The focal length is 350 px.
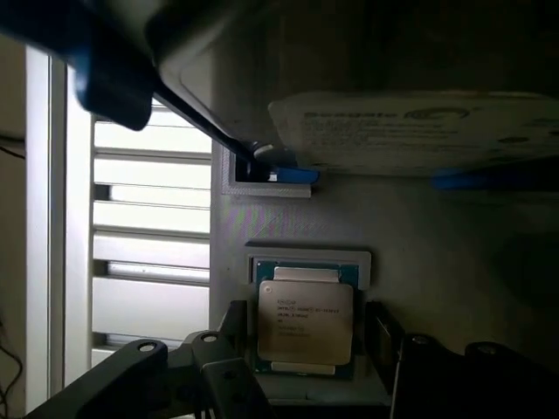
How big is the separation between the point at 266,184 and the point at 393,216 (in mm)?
62

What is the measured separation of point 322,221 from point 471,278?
7.3 cm

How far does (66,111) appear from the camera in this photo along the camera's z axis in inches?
6.93

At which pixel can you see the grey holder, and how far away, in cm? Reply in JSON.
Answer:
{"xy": [364, 270], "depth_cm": 15.0}

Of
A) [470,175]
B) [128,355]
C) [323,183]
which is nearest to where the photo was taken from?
[128,355]

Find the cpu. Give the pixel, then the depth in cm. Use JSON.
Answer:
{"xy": [306, 321], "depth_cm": 14.8}

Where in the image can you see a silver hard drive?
[420,131]

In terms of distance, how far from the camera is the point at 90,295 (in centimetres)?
18.0

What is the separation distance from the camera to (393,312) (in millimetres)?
162

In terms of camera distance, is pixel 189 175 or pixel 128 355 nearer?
pixel 128 355

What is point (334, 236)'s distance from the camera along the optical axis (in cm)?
16.1

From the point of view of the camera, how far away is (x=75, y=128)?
0.567 ft

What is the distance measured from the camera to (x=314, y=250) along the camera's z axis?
0.151m

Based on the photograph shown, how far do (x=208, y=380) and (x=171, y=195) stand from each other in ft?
0.362

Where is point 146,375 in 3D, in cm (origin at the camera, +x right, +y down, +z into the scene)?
(-3.5, 4.2, 8.9)

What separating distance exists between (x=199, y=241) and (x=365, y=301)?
86 mm

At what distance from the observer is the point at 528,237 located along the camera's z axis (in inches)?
6.05

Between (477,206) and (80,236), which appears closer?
(477,206)

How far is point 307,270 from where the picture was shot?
15.1 centimetres

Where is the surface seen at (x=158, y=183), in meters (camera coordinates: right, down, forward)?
(-0.060, -0.015, 0.172)
